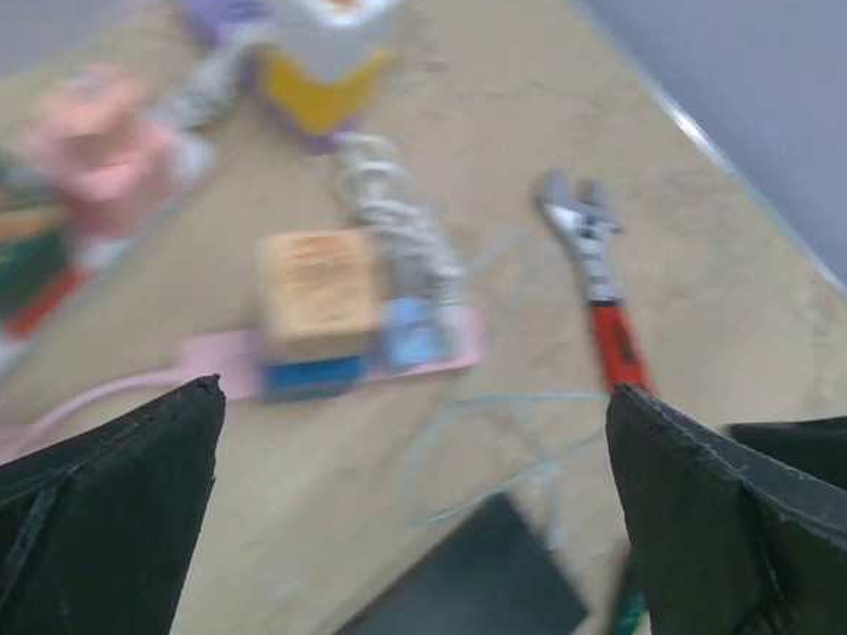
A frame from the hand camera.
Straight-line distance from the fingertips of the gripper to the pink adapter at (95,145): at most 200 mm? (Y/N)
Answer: N.
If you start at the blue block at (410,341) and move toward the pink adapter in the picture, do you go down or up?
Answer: up
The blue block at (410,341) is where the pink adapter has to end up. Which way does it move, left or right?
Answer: right
